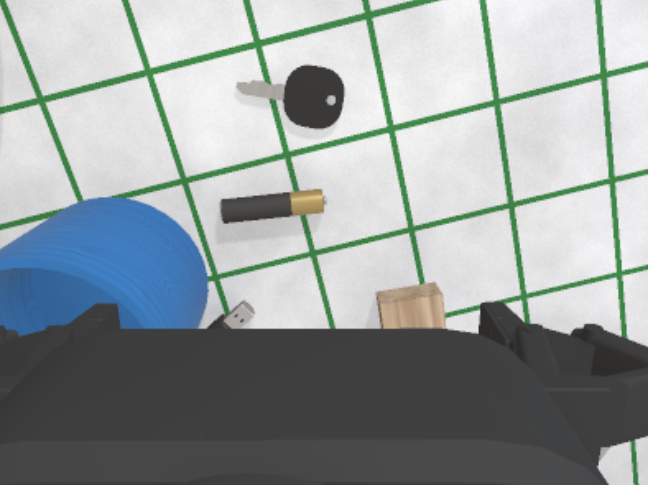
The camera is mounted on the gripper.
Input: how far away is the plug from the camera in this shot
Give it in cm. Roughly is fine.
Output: 27 centimeters.
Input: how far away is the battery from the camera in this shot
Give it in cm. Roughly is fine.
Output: 25 centimeters.
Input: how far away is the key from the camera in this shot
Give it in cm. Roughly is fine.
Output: 24 centimeters.
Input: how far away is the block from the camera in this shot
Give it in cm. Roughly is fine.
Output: 26 centimeters.
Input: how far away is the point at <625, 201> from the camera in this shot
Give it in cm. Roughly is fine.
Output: 27 centimeters.
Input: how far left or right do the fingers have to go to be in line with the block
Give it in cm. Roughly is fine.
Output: Right by 5 centimeters.
